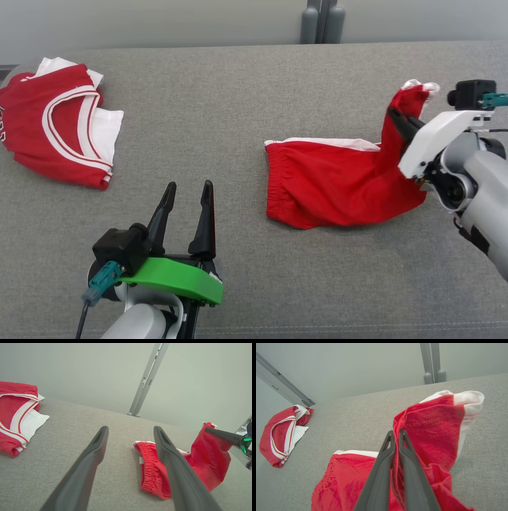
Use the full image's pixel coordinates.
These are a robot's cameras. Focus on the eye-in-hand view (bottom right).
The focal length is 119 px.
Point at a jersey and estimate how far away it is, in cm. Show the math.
Position in the image: (281, 434)
Opposite edges: (265, 458), (301, 406)
Size in pixels = √((301 − 265)² + (458 − 406)²) = 63 px
Physical size ≈ 20.5 cm
Distance from the camera = focal length × physical size / size in pixels = 119 × 20.5 / 63 = 38.7 cm
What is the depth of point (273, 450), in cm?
36.2
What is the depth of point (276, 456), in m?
0.345
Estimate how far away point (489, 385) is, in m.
0.266
